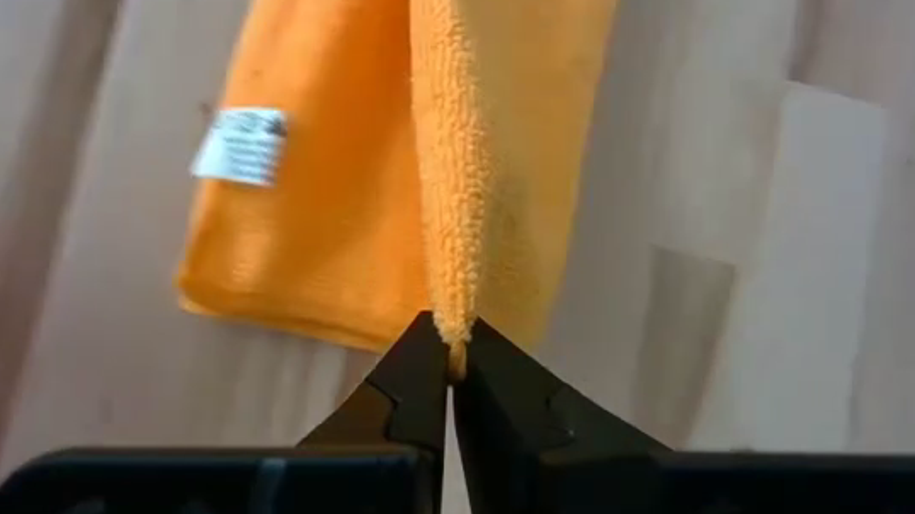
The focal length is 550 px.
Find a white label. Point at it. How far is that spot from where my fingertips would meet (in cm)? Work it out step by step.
Where the fingertips would meet: pixel (458, 342), depth ≈ 11.0 cm
White label: pixel (242, 145), depth ≈ 15.2 cm
Ahead = object depth - fingertip depth = 15.2 - 11.0 = 4.2 cm
Right of the fingertips ≈ -5.6 cm
Down from the fingertips ≈ -4.7 cm
Total distance = √(ahead² + right² + down²) = √(4.2² + (-5.6)² + (-4.7)²) = 8.4 cm
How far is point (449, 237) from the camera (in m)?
0.11
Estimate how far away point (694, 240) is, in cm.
19.6
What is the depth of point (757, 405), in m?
0.20
